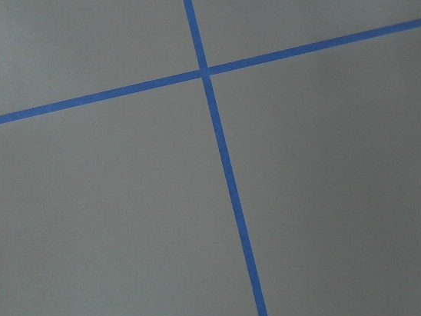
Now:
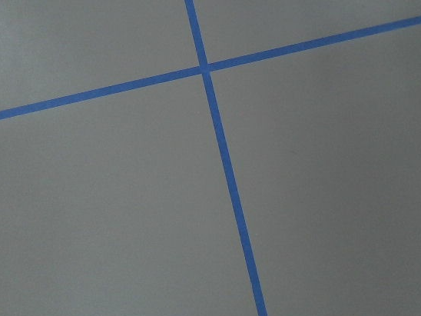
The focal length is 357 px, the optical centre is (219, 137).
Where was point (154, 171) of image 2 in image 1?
[154, 174]
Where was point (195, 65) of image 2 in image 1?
[195, 69]
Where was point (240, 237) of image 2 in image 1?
[240, 240]
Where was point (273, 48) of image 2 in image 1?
[272, 52]
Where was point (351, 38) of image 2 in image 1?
[351, 40]
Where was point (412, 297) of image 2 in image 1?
[412, 299]
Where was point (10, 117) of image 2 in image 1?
[11, 121]
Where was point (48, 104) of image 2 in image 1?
[48, 109]
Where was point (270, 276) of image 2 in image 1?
[270, 279]
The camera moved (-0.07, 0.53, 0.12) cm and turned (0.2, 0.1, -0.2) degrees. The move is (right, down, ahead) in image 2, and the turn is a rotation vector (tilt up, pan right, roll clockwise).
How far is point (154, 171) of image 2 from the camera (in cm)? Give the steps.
Match in image 1: (154, 174)
Lens distortion: small
With the camera's turn undone = (154, 174) rotated by (-0.2, -0.1, 0.2) degrees = (153, 175)
Parallax in y = 175 − 171 = 4 px, too small to triangulate
Estimated depth ≈ 41.6 cm
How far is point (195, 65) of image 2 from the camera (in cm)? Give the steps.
Match in image 1: (195, 69)
Lens distortion: small
With the camera's turn undone = (195, 69) rotated by (-0.2, -0.1, 0.2) degrees = (195, 70)
Parallax in y = 70 − 65 = 5 px, too small to triangulate
Estimated depth ≈ 42.7 cm
